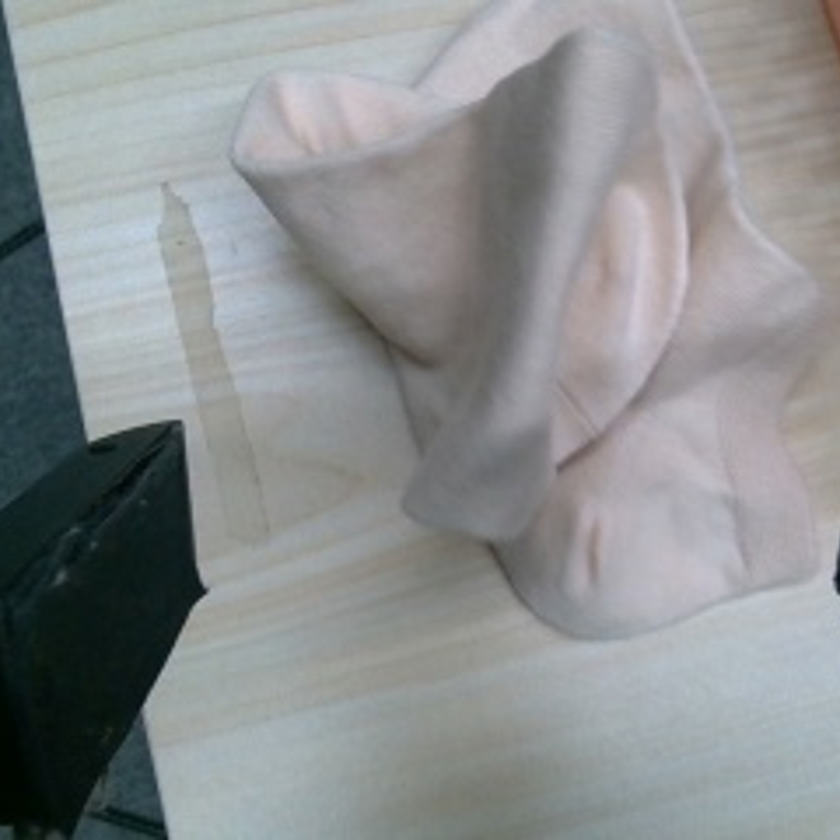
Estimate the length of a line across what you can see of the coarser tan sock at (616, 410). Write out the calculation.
Physical span ≈ 14.9 cm
Edge pixels: (441, 56), (711, 602)
Span in the image = √((711 − 441)² + (602 − 56)²) = 609 px
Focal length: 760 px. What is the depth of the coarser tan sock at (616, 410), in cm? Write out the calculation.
Distance = focal length × physical span ÷ span in the image = 760 × 14.9 ÷ 609 = 18.6 cm
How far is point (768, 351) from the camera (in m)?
0.187
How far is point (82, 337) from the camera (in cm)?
18.1
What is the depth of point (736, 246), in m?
0.178
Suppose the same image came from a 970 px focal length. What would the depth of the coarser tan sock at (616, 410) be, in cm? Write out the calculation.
Distance = focal length × physical span ÷ span in the image = 970 × 14.9 ÷ 609 = 23.7 cm
